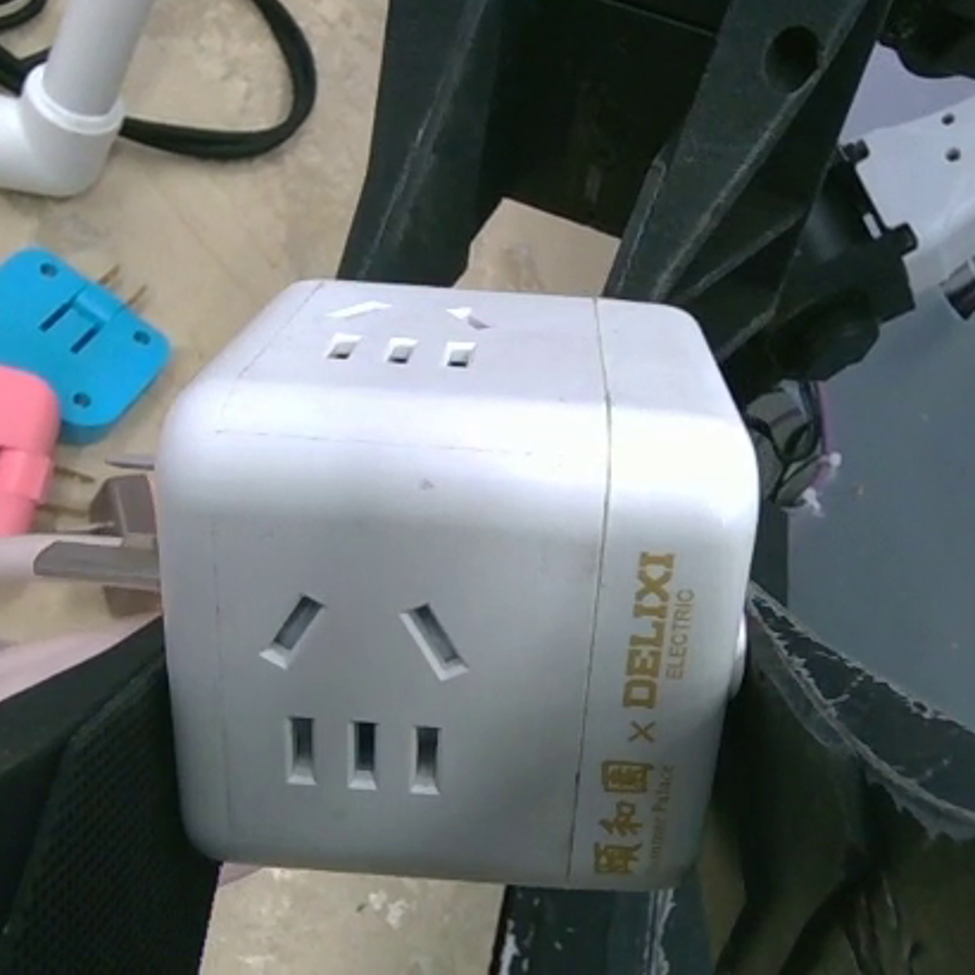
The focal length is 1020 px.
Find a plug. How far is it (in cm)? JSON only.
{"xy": [457, 462], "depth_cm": 9.3}
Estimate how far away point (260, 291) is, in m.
0.433
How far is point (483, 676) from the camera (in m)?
0.097
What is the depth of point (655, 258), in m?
0.155
